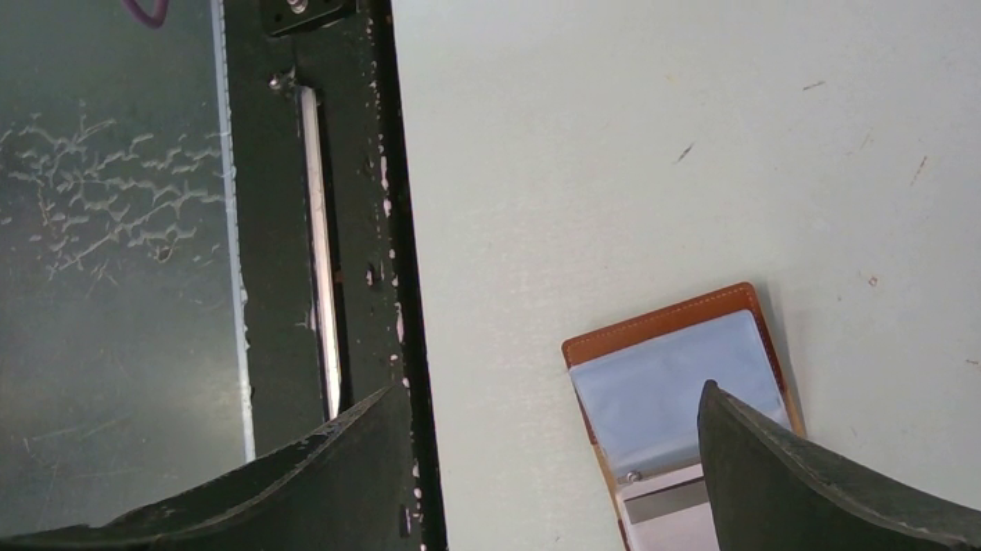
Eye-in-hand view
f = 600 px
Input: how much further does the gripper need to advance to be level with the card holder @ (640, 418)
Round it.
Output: 3 inches
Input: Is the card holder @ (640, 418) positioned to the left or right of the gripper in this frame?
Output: right
